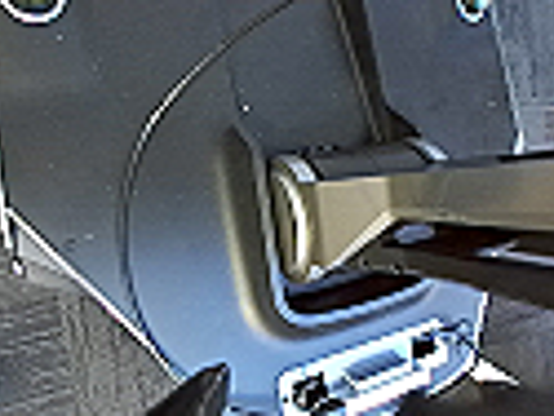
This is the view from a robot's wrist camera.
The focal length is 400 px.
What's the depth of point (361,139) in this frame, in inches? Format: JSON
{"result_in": 20.4}
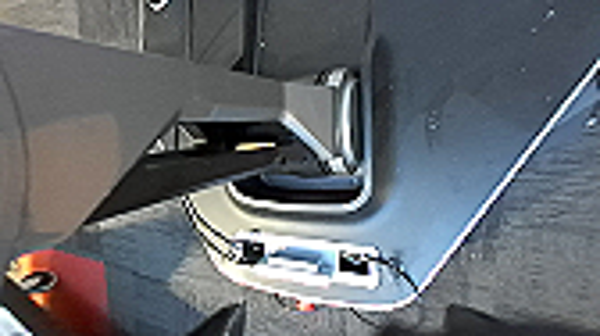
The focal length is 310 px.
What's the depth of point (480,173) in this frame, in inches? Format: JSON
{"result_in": 14.0}
